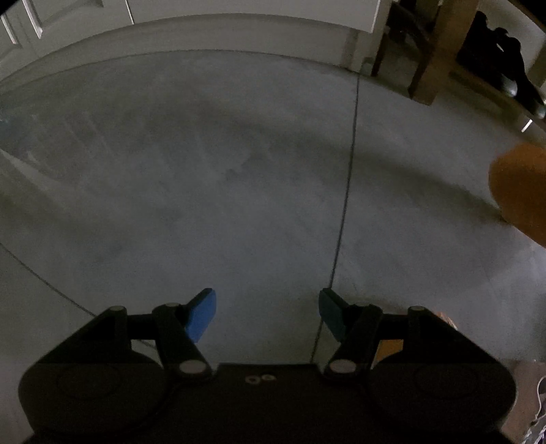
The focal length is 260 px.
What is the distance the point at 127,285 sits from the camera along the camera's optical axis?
0.657 feet

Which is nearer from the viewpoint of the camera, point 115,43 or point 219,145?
point 219,145

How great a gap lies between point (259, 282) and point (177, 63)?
371 millimetres

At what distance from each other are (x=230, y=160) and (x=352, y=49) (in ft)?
0.901

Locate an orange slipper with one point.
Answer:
(522, 191)

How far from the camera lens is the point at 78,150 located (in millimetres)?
265

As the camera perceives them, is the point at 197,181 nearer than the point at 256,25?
Yes

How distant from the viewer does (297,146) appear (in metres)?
0.257

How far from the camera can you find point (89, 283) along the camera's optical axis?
0.654 ft

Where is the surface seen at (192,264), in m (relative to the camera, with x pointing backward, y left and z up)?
(-0.209, 0.066, -0.028)

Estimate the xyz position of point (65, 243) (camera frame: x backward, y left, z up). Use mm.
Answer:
(-214, 225, -13)

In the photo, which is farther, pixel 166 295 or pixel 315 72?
pixel 315 72

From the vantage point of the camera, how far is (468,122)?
29.2 cm

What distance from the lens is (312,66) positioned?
320mm

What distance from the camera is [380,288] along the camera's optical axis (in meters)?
0.202

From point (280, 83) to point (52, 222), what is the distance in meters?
0.344

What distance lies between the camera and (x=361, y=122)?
274mm

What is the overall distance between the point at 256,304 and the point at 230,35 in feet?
1.372
